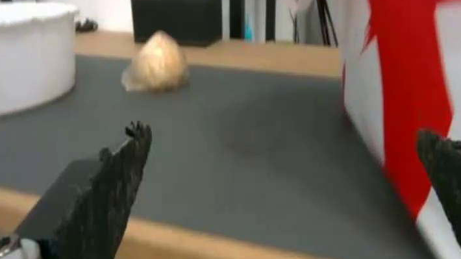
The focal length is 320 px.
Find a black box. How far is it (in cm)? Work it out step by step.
Pixel: (189, 15)
Opposite edges: (132, 18), (221, 18)
Size in pixels = 221 − 132 = 89 px
Physical size ≈ 22.4 cm
Distance = focal length × physical size ÷ size in pixels = 320 × 22.4 ÷ 89 = 80.5 cm
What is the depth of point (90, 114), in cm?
41.5
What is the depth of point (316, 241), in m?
0.226
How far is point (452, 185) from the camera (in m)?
0.101
